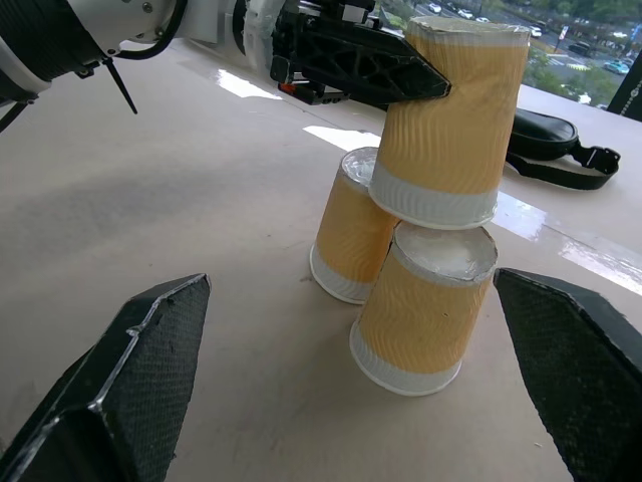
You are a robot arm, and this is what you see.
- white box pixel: Can't see any white box
- the point at [231, 49] or the top cup farther away: The point at [231, 49]
